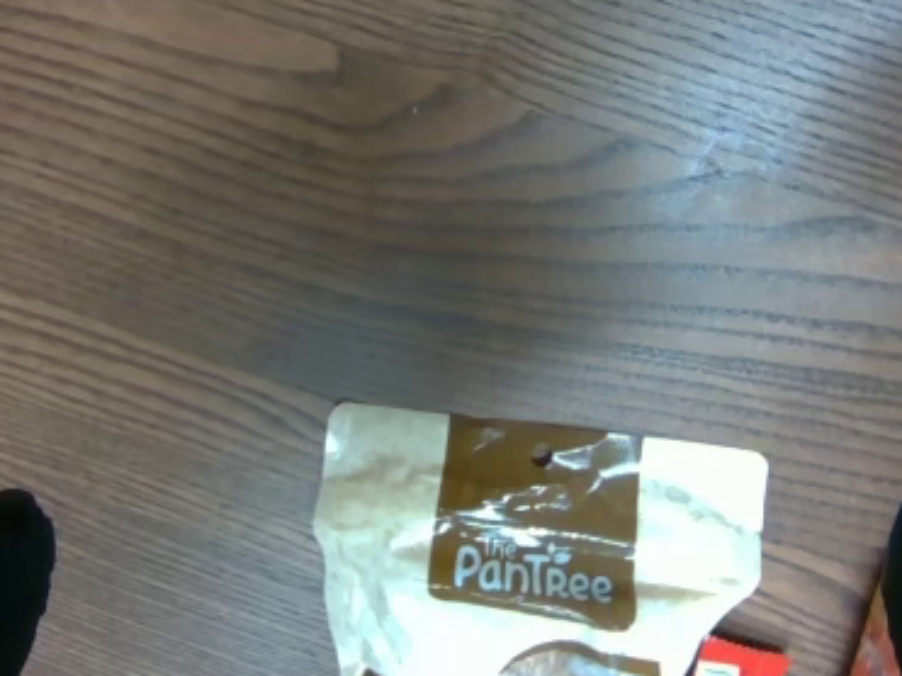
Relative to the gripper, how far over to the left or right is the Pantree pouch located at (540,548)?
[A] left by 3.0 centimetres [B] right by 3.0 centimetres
[B] right by 3.0 centimetres
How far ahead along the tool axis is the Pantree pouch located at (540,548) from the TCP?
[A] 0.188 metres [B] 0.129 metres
[B] 0.129 metres
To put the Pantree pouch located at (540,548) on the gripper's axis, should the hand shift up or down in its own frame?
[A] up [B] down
[B] down
